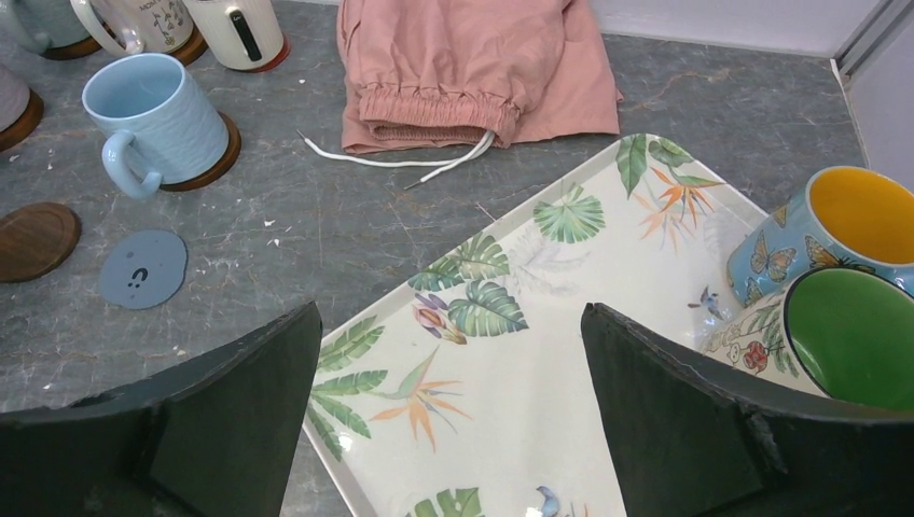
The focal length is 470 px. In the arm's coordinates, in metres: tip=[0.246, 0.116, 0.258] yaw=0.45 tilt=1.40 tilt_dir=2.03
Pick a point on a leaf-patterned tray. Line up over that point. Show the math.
Leaf-patterned tray: pixel (455, 430)
Spot straight below the gripper: (460, 433)
Gap right in the picture ≈ -0.004 m
Gap up in the picture ≈ 0.002 m
Picture right, in the arm's axes = (cos(yaw), sin(yaw)) = (cos(0.45), sin(0.45)) = (0.900, 0.435)
Picture up, in the arm's axes = (-sin(yaw), cos(yaw)) = (-0.435, 0.900)
Move = gap right × picture right + gap up × picture up = -0.004 × (0.900, 0.435) + 0.002 × (-0.435, 0.900) = (-0.004, 0.000) m
Target = tip + move = (0.246, 0.116) + (-0.004, 0.000) = (0.242, 0.116) m
Distance to move = √((-0.004)² + 0.000²) = 0.004 m
Lined up before the move (within 0.02 m)? 0.004 < 0.02, so yes
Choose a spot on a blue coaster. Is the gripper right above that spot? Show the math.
Blue coaster: pixel (141, 279)
Spot straight below the gripper: (460, 433)
Gap right in the picture ≈ -0.300 m
Gap up in the picture ≈ 0.136 m
Picture right, in the arm's axes = (cos(yaw), sin(yaw)) = (cos(0.45), sin(0.45)) = (0.900, 0.435)
Picture up, in the arm's axes = (-sin(yaw), cos(yaw)) = (-0.435, 0.900)
Move = gap right × picture right + gap up × picture up = -0.300 × (0.900, 0.435) + 0.136 × (-0.435, 0.900) = (-0.329, -0.008) m
Target = tip + move = (0.246, 0.116) + (-0.329, -0.008) = (-0.083, 0.108) m
Distance to move = √((-0.329)² + (-0.008)²) = 0.329 m
Lined up (within 0.02 m)? 0.329 ≥ 0.02, so no
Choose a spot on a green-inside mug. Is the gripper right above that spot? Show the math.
Green-inside mug: pixel (820, 338)
Spot straight below the gripper: (460, 433)
Gap right in the picture ≈ 0.283 m
Gap up in the picture ≈ 0.064 m
Picture right, in the arm's axes = (cos(yaw), sin(yaw)) = (cos(0.45), sin(0.45)) = (0.900, 0.435)
Picture up, in the arm's axes = (-sin(yaw), cos(yaw)) = (-0.435, 0.900)
Move = gap right × picture right + gap up × picture up = 0.283 × (0.900, 0.435) + 0.064 × (-0.435, 0.900) = (0.227, 0.181) m
Target = tip + move = (0.246, 0.116) + (0.227, 0.181) = (0.473, 0.297) m
Distance to move = √(0.227² + 0.181²) = 0.290 m
Lined up (within 0.02 m)? 0.290 ≥ 0.02, so no
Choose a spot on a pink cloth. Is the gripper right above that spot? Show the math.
Pink cloth: pixel (465, 67)
Spot straight below the gripper: (460, 433)
Gap right in the picture ≈ 0.006 m
Gap up in the picture ≈ 0.347 m
Picture right, in the arm's axes = (cos(yaw), sin(yaw)) = (cos(0.45), sin(0.45)) = (0.900, 0.435)
Picture up, in the arm's axes = (-sin(yaw), cos(yaw)) = (-0.435, 0.900)
Move = gap right × picture right + gap up × picture up = 0.006 × (0.900, 0.435) + 0.347 × (-0.435, 0.900) = (-0.146, 0.315) m
Target = tip + move = (0.246, 0.116) + (-0.146, 0.315) = (0.100, 0.431) m
Distance to move = √((-0.146)² + 0.315²) = 0.347 m
Lined up (within 0.02 m)? 0.347 ≥ 0.02, so no
